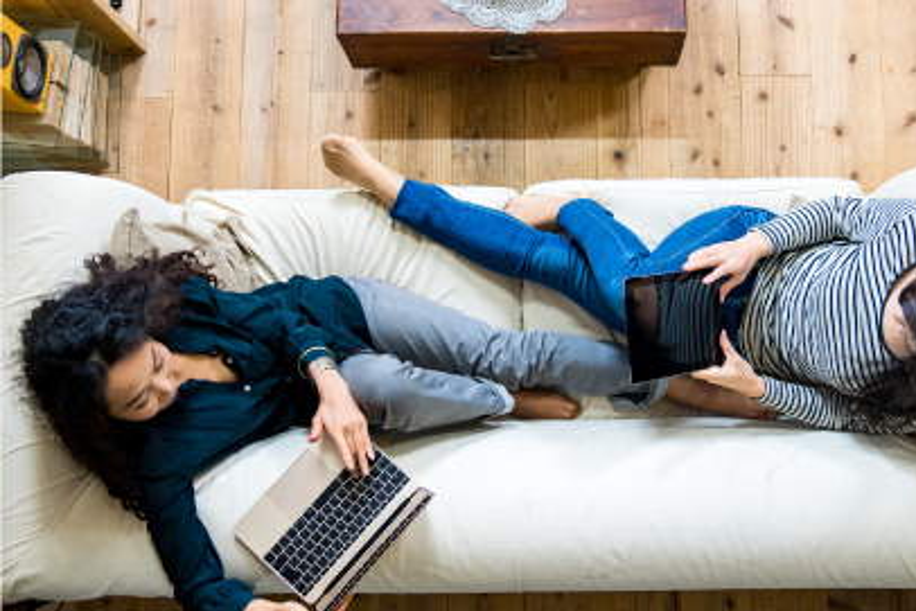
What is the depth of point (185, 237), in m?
1.340
